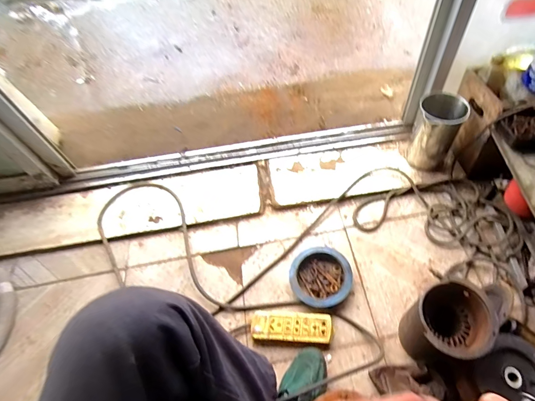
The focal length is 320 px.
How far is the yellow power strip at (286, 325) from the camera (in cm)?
75.4
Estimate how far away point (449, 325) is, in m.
0.605
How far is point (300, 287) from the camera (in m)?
0.784
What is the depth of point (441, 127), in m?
0.902
